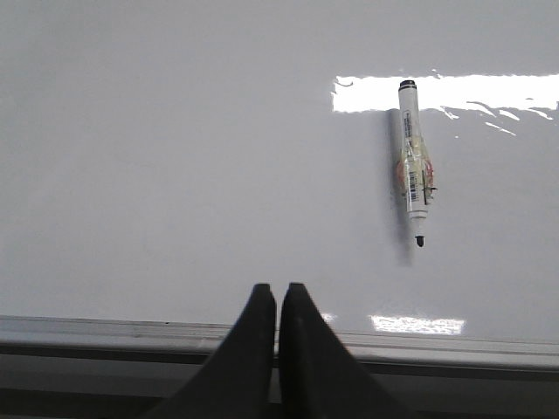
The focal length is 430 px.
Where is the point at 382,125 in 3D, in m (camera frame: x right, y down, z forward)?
(0.089, -0.058, 0.375)

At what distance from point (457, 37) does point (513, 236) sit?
191 mm

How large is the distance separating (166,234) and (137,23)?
0.208 metres

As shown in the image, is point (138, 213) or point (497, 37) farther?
point (497, 37)

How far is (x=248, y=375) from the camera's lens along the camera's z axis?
2.83 inches

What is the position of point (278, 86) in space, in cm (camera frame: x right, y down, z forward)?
(-0.2, -9.4, 38.6)

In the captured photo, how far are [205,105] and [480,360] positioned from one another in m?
0.295

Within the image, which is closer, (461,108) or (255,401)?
(255,401)

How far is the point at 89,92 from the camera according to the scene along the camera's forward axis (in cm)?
38.4

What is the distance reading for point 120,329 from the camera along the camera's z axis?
0.316 meters

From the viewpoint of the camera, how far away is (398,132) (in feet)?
1.227

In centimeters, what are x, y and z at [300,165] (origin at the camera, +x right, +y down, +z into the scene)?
(1.8, -2.2, 36.1)

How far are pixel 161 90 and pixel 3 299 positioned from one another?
0.207 metres

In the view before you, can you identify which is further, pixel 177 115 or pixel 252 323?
pixel 177 115

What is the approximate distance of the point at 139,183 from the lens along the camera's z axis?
356mm

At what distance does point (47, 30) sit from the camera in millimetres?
405

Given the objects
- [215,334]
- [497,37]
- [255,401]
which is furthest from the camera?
[497,37]

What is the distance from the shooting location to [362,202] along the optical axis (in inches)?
13.81

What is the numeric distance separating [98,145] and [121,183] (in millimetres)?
42

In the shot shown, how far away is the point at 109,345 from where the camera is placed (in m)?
0.311

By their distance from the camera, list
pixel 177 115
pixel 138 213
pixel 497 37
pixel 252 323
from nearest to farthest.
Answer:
pixel 252 323
pixel 138 213
pixel 177 115
pixel 497 37

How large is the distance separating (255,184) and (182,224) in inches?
2.65

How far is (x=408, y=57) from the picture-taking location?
0.397m
